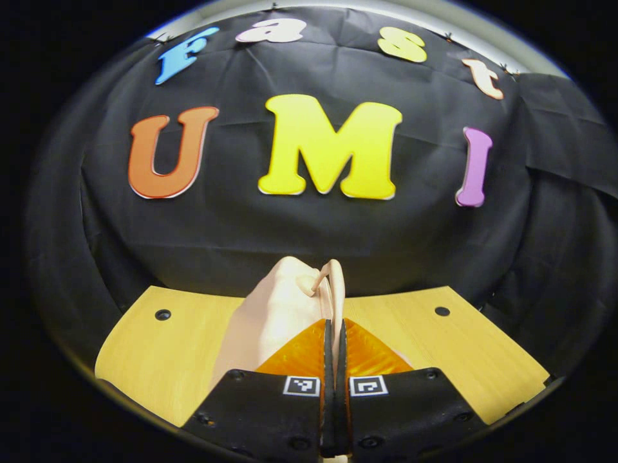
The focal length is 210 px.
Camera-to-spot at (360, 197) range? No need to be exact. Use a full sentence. The camera sees the spot at (360, 197) at a depth of 18 inches.
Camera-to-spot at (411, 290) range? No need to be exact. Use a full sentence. The camera sees the spot at (411, 290) at a depth of 23 inches.
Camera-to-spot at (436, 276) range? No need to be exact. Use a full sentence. The camera sees the spot at (436, 276) at a depth of 22 inches.
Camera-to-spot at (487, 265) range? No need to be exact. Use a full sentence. The camera sees the spot at (487, 265) at a depth of 22 inches.
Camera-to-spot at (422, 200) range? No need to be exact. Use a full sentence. The camera sees the spot at (422, 200) at a depth of 19 inches.
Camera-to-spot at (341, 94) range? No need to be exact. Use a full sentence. The camera sees the spot at (341, 94) at a depth of 15 inches.
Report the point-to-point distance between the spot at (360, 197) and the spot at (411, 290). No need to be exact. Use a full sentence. The straight-line distance between the spot at (360, 197) and the spot at (411, 290) is 15 inches.
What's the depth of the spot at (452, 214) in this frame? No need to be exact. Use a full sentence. By my estimate, the spot at (452, 214) is 19 inches from the camera.
